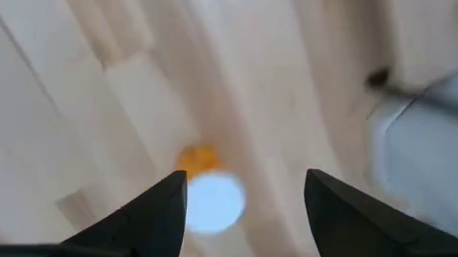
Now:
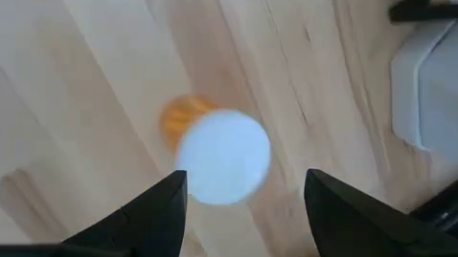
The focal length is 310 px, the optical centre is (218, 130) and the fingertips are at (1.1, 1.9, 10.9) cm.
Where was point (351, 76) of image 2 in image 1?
[330, 131]
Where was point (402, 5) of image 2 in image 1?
[372, 79]
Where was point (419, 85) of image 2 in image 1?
[384, 145]
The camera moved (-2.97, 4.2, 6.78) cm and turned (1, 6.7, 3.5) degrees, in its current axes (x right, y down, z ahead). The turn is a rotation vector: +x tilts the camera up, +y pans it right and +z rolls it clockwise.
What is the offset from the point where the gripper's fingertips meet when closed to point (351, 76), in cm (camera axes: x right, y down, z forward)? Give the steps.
Same point in image 1: (330, 131)
Lens distortion: small
Corrected for the turn = (330, 131) rotated by (-1, -6.7, -3.5) degrees = (291, 131)
Shift in x = 291 - 351 = -60 px
Pixels from centre = 291 - 218 = 73 px
Depth = (focal length × move right - pixels from centre × move ahead) / shift = (310 × (-2.97) - 73 × 6.78) / (-60) = (-920.7 - 494.94) / (-60) = -1415.64 / (-60) = 23.6 cm
Right of the camera = (x - centre x) × depth / focal length = (351 - 218) × 23.6 / 310 = 10.1 cm
Down from the camera = (y - centre y) × depth / focal length = (76 - 130) × 23.6 / 310 = -4.1 cm
From the fingertips = (right, down, depth) - fingertips = (10.1, -4.1, 23.6) - (1.1, 1.9, 10.9) = (9.0, -6.0, 12.7) cm
Would the fingertips close on that exact spot? no
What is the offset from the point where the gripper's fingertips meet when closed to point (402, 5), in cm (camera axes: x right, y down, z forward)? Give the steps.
Same point in image 1: (372, 79)
Lens distortion: small
Corrected for the turn = (372, 79) rotated by (-1, -6.7, -3.5) degrees = (326, 79)
Shift in x = 326 - 402 = -76 px
Pixels from centre = 326 - 218 = 108 px
Depth = (focal length × move right - pixels from centre × move ahead) / shift = (310 × (-2.97) - 108 × 6.78) / (-76) = (-920.7 - 732.24) / (-76) = -1652.94 / (-76) = 21.7 cm
Right of the camera ≈ 13.1 cm
Down from the camera ≈ -8.9 cm
From the fingertips = (right, down, depth) - fingertips = (13.1, -8.9, 21.7) - (1.1, 1.9, 10.9) = (12.0, -10.8, 10.8) cm
Would the fingertips close on that exact spot? no
